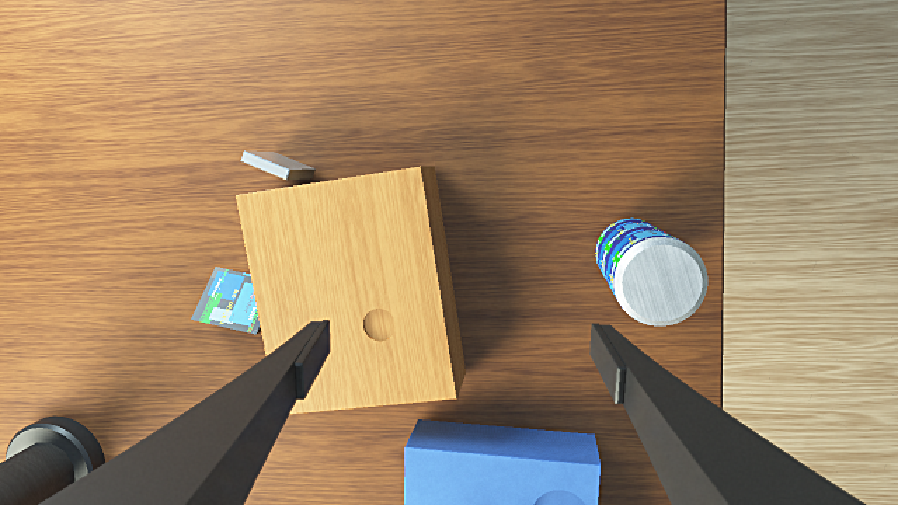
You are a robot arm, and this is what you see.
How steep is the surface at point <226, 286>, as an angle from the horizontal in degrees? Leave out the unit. 37
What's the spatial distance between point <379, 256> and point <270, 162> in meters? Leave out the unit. 0.108
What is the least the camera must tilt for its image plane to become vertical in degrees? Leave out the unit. 79
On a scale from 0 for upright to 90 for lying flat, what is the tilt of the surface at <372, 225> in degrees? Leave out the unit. 90
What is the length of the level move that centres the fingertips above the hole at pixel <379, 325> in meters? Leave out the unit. 0.119
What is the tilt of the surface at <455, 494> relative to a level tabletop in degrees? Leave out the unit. 0
